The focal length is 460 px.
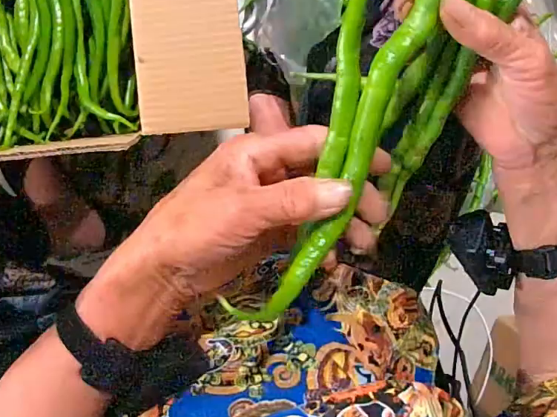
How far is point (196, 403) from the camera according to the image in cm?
29.2

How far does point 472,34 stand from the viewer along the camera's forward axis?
7.92 inches

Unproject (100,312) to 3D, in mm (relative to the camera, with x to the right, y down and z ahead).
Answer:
(-100, 62, 243)

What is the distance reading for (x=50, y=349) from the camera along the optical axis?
0.243 m

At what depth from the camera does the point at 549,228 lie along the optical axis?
0.839ft

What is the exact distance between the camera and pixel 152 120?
34.7cm

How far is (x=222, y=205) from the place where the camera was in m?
0.232

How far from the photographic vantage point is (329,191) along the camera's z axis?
23.6cm

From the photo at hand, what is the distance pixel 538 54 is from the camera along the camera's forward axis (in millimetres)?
195

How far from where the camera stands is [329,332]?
33.5cm

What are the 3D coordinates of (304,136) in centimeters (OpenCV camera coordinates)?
(1.5, -3.9, 25.0)

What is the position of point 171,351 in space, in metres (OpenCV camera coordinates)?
(-0.075, 0.108, 0.320)
